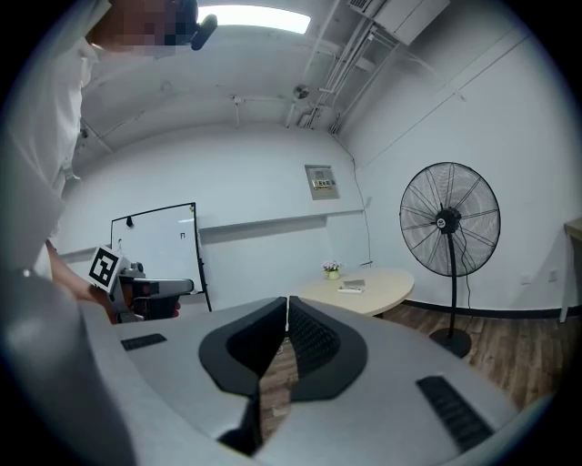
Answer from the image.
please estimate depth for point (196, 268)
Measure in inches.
Point (196, 268) lies at roughly 46.5 inches from the camera.

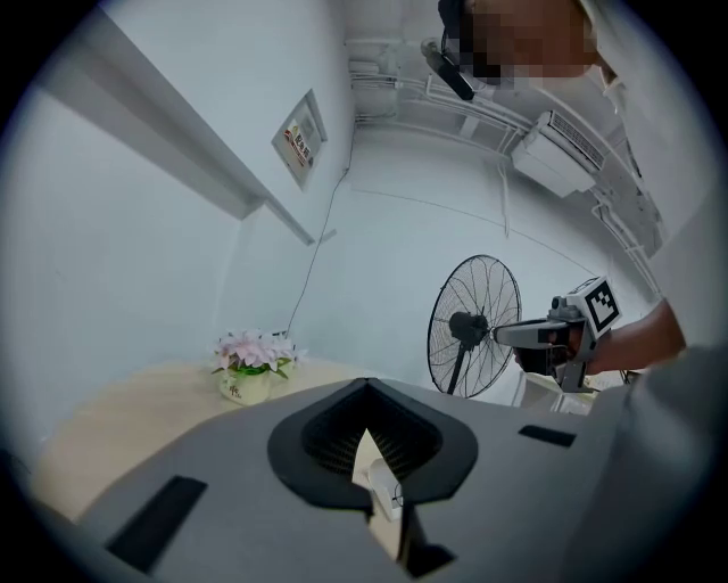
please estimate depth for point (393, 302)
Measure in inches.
Point (393, 302) lies at roughly 58.8 inches from the camera.

